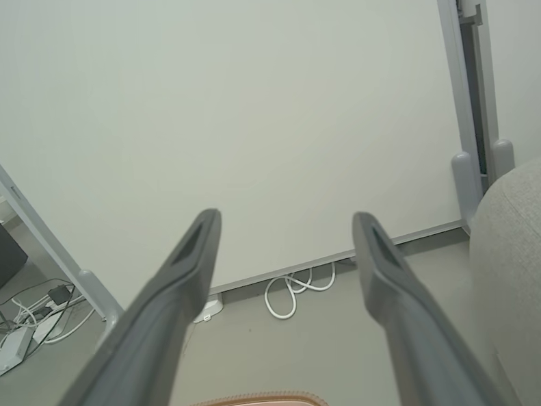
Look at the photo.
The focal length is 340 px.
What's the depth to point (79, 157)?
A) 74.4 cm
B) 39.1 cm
A) 74.4 cm
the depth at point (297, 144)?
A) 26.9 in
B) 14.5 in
A) 26.9 in
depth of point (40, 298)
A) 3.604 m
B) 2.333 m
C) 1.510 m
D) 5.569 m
C) 1.510 m
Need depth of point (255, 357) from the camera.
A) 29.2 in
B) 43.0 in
A) 29.2 in
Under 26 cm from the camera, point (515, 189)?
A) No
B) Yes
A) No
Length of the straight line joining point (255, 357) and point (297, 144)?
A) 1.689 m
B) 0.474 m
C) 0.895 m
B) 0.474 m
